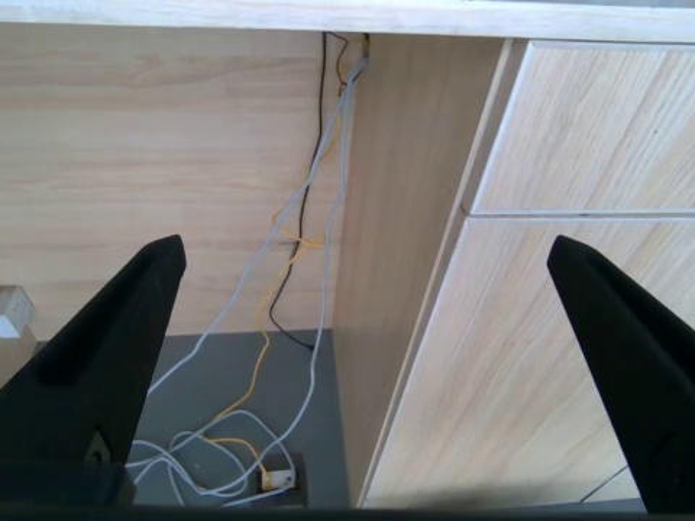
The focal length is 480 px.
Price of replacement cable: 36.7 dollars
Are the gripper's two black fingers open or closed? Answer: Open, spread apart
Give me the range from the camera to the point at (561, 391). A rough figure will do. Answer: 569 mm
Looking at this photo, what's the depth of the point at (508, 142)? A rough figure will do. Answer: 324 mm
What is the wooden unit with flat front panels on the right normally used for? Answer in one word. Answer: Storage
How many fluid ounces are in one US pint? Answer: 16 fluid ounces
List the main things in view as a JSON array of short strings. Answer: ["white cables", "yellow cable", "black cable", "wooden cabinet", "wooden back panel", "desktop edge", "grey floor", "black gripper fingers"]
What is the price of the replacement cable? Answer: The replacement cable costs 36.7 dollars.
